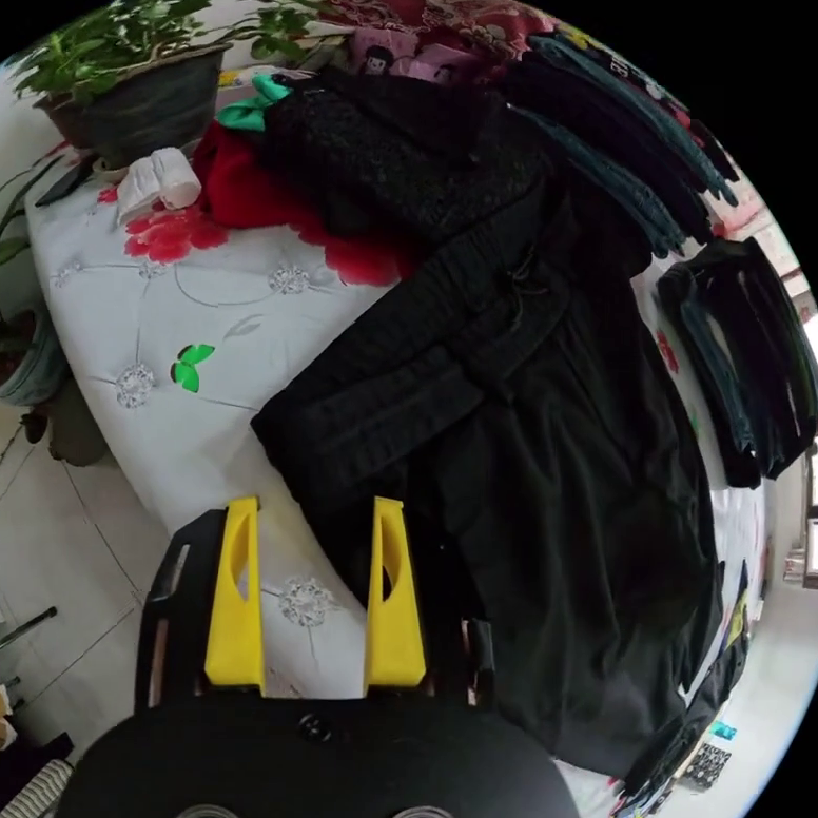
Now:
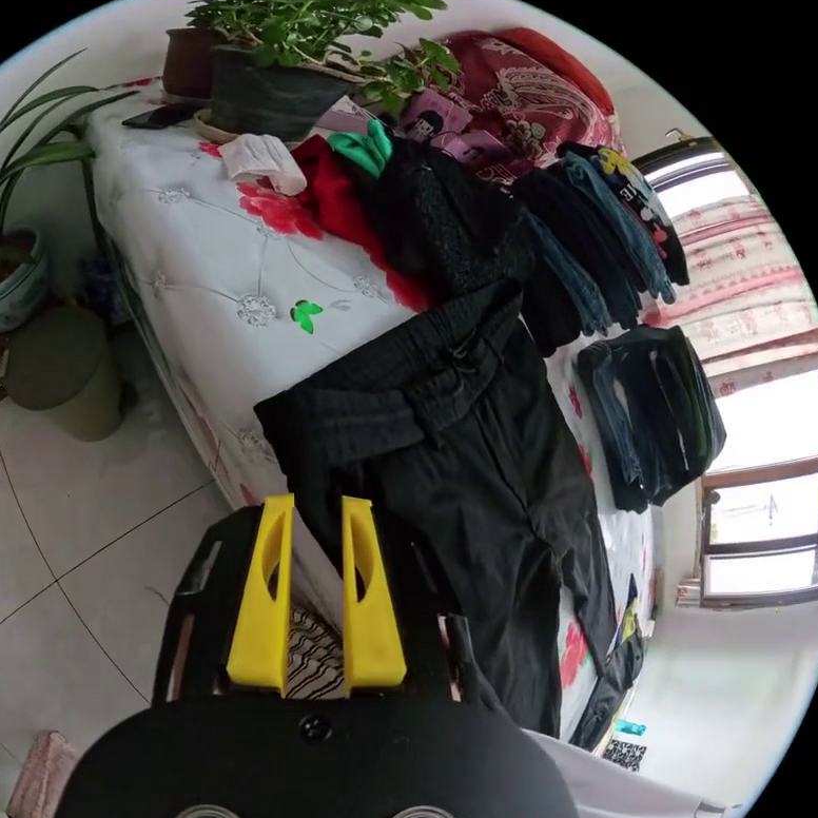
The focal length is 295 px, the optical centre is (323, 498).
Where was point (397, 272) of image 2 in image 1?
[341, 239]
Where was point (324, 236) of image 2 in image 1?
[229, 237]
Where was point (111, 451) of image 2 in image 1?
hidden
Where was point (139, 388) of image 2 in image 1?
hidden
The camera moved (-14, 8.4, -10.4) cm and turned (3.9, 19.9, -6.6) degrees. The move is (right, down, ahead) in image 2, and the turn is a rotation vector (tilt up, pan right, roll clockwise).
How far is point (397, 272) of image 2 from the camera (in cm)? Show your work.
Match in image 1: (341, 239)
Lens distortion: too large to triangulate
Depth ≈ 34.9 cm
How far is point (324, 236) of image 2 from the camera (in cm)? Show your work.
Match in image 1: (229, 237)
Lens distortion: too large to triangulate
Depth ≈ 30.1 cm
